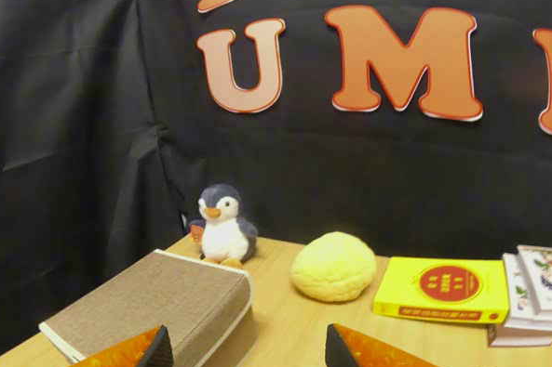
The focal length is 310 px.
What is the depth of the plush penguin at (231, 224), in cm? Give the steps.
Actual span ≈ 12.3 cm
Opposite edges: (204, 222), (255, 227)
Apparent span = sqrt((255 - 204)^2 + (227 - 222)^2) = 51 px
Depth = focal length * actual span / apparent span = 310 * 12.3 / 51 = 74.8 cm
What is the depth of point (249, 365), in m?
0.452
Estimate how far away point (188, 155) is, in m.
1.081
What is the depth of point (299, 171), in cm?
86.3
